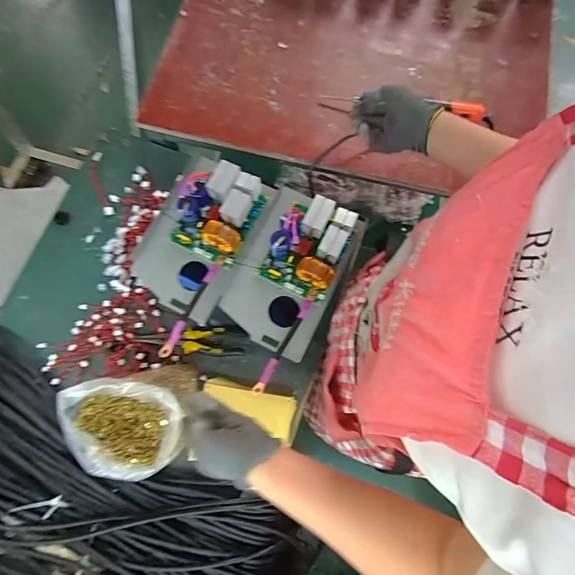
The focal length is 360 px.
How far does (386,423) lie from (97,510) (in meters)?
0.558

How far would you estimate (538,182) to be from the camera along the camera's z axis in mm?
240

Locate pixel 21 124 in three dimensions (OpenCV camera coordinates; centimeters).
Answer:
(-102.0, -62.7, 138.3)

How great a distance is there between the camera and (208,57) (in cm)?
74.8

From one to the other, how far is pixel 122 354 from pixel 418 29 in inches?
36.68

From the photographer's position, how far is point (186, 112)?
0.712 m

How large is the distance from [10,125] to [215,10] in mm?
1065

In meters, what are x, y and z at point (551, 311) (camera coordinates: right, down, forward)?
(0.145, 0.013, 0.197)

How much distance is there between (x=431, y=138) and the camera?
20.22 inches

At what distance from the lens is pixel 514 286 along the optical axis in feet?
0.742

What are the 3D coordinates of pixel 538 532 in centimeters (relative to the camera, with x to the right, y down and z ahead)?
(11.2, 10.9, 16.0)

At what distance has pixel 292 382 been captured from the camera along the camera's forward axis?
65.9 cm

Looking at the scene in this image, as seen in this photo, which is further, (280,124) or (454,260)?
(280,124)

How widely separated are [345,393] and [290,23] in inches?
31.44

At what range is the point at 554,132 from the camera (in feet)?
0.805

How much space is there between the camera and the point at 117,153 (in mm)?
767

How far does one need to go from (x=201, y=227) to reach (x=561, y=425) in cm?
55.6

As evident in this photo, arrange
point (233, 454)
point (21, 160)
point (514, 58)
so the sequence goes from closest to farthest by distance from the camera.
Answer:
point (233, 454) → point (514, 58) → point (21, 160)

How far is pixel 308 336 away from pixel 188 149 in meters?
0.479

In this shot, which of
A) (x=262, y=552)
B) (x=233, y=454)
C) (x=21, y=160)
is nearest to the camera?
(x=233, y=454)

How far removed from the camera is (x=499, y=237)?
243 millimetres

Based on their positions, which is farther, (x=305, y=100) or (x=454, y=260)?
(x=305, y=100)

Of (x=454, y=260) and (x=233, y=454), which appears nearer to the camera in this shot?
(x=454, y=260)
